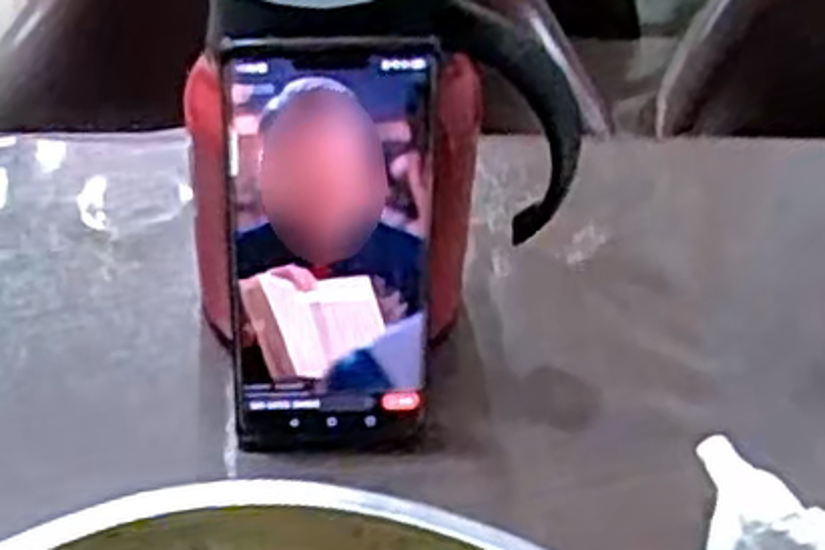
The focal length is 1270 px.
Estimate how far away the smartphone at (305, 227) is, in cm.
46.9
